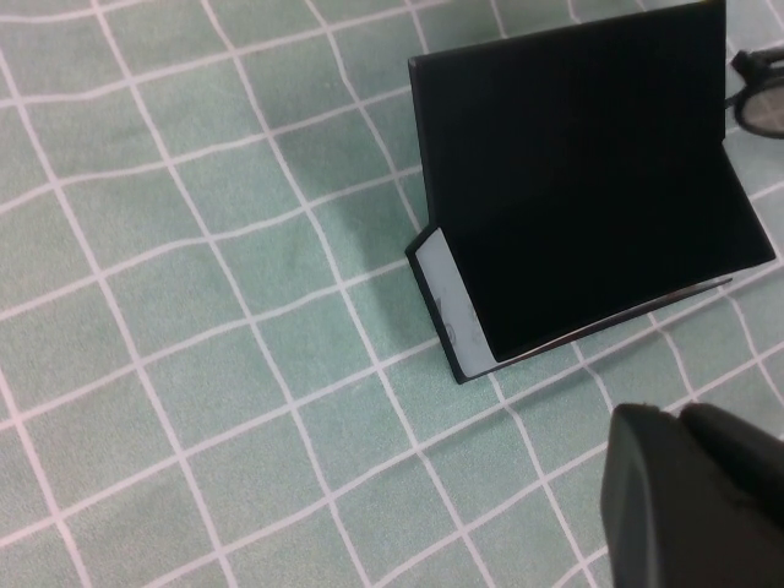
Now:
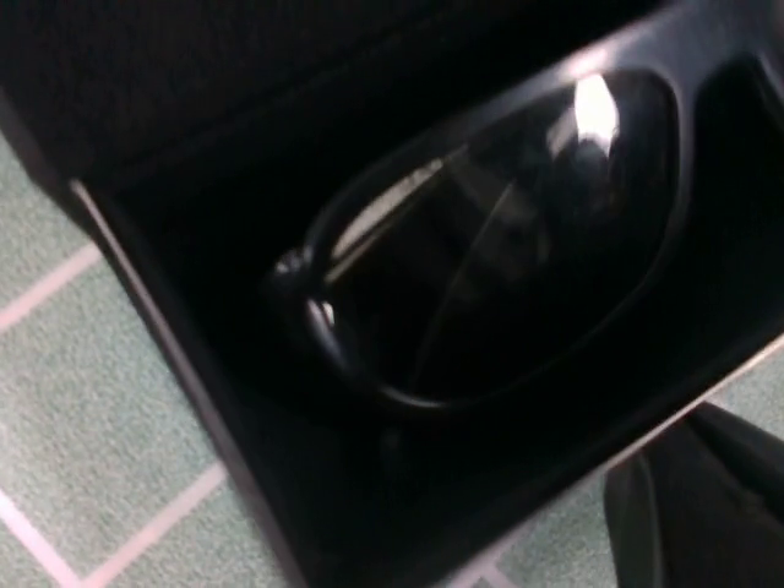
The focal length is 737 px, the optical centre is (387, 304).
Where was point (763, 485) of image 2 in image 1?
on the gripper
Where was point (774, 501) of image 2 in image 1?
on the gripper
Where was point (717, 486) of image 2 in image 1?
on the gripper
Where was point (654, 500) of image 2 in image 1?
on the gripper
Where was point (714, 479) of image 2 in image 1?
on the gripper
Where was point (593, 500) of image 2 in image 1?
[578, 383]
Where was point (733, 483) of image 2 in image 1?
on the gripper
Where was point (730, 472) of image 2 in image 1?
on the gripper
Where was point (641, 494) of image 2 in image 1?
on the gripper
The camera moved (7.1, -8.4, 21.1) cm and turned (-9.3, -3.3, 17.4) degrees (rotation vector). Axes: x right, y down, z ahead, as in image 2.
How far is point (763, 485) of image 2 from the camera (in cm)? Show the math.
Match in image 1: it moves with the camera, so can't triangulate
Depth: about 8.4 cm
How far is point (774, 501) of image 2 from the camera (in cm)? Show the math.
Match in image 1: it moves with the camera, so can't triangulate
Depth: about 8.0 cm
